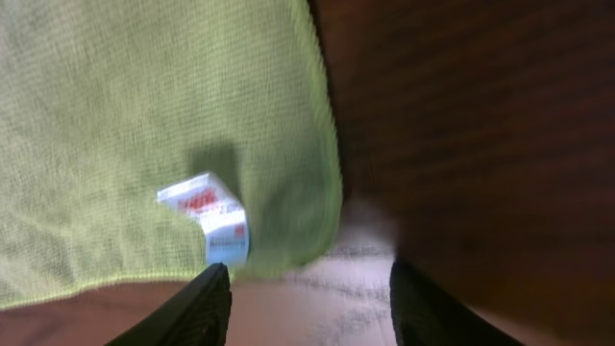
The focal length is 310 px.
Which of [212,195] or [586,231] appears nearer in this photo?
[586,231]

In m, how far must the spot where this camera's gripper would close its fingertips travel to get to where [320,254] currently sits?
0.012

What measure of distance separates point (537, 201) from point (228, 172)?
3.49 inches

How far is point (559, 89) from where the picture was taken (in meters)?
0.068

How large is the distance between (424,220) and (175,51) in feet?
0.309

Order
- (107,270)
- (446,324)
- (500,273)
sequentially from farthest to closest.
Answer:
(107,270) > (500,273) > (446,324)

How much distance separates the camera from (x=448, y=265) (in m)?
0.086

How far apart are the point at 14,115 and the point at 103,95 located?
6.0cm

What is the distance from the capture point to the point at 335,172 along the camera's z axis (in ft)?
0.303

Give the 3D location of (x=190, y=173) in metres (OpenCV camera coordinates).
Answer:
(-0.041, 0.001, 0.113)

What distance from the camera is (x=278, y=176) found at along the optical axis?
0.100m

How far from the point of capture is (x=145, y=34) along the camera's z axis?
105 millimetres

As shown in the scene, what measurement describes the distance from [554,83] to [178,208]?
121mm

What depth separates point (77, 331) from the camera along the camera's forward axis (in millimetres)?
174

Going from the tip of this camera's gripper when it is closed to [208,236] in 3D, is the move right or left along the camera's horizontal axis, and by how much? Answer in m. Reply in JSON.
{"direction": "left", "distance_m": 0.036}

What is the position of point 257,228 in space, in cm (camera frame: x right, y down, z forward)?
(-1.6, 2.0, 10.8)

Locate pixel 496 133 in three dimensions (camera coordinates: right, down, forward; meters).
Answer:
(0.046, -0.009, 0.074)

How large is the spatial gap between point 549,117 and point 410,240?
0.147ft

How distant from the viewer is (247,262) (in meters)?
0.114

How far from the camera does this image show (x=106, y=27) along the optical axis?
11.1cm

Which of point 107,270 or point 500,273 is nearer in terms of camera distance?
point 500,273

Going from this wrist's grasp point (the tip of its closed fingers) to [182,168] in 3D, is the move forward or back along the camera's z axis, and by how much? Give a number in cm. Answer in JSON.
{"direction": "forward", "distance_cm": 2.0}

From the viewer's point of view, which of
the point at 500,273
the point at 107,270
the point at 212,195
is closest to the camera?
the point at 500,273

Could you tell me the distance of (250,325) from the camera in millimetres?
121

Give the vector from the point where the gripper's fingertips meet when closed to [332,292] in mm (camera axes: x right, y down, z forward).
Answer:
(9, 5, 8)

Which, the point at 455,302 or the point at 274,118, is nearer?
the point at 455,302
